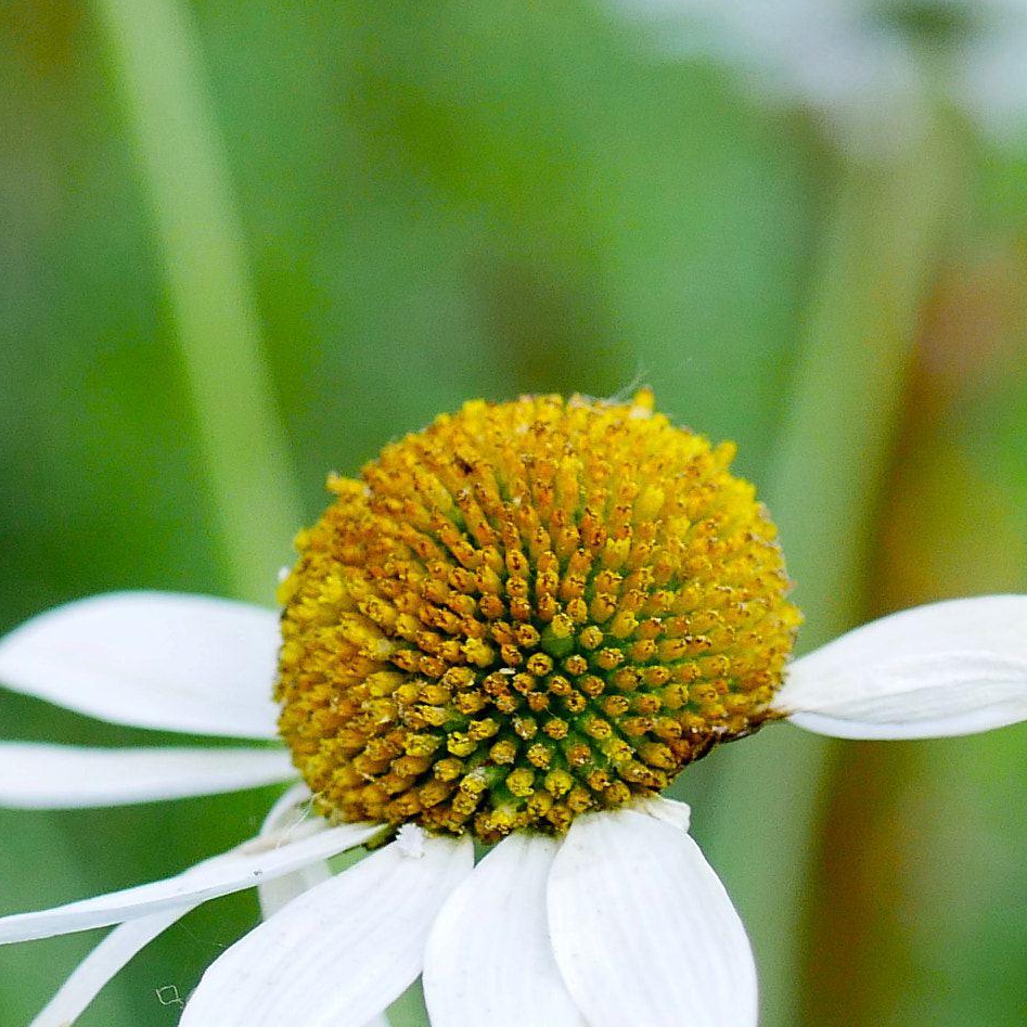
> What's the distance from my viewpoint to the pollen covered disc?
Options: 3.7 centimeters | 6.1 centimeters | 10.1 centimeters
6.1 centimeters
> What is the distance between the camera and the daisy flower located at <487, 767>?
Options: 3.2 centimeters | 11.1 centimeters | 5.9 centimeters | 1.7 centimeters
5.9 centimeters
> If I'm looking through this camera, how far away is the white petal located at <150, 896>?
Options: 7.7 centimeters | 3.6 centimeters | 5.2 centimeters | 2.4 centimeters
5.2 centimeters
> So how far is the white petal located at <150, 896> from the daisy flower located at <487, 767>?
1.1 centimeters.
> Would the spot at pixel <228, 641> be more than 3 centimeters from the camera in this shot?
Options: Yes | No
Yes
